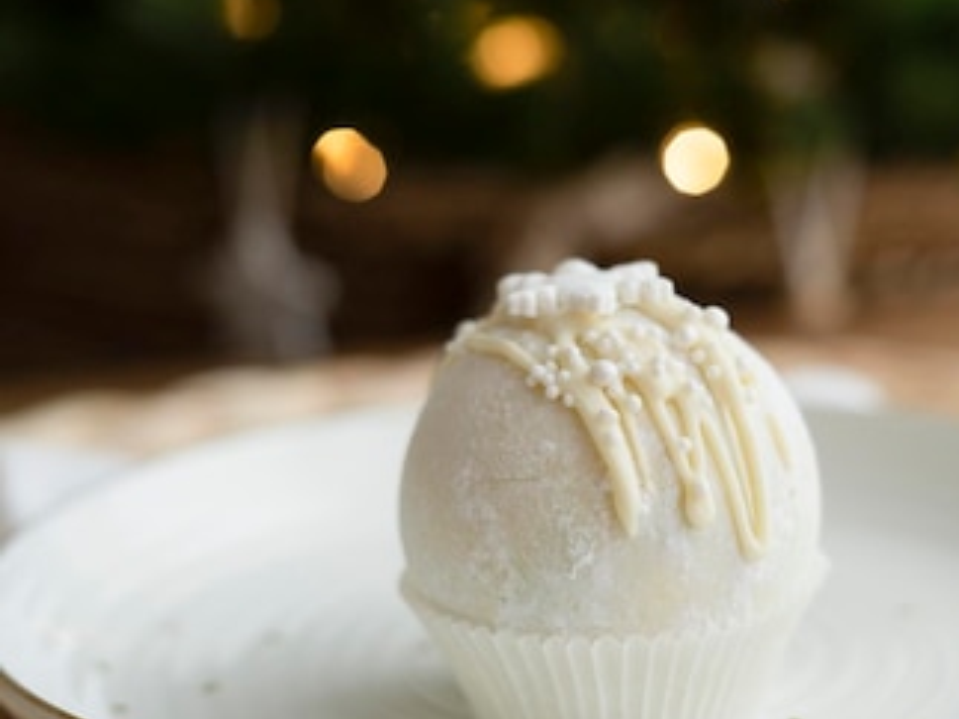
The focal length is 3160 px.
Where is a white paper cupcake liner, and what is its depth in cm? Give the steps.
Pixel: (610, 681)
Opposite edges: (455, 675), (767, 684)
Size in pixels = √((767 − 455)² + (684 − 675)²) = 312 px
Physical size ≈ 4.6 cm
Depth = focal length × physical size ÷ size in pixels = 3160 × 4.6 ÷ 312 = 46.6 cm
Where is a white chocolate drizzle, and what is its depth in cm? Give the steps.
Pixel: (648, 378)
Opposite edges: (506, 274), (770, 506)
Size in pixels = √((770 − 506)² + (506 − 274)²) = 351 px
Physical size ≈ 5.3 cm
Depth = focal length × physical size ÷ size in pixels = 3160 × 5.3 ÷ 351 = 47.7 cm
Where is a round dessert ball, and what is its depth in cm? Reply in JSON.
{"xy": [610, 512], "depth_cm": 46.1}
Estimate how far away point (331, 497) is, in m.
0.581
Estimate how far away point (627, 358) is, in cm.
47.4
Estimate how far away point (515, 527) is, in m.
0.463
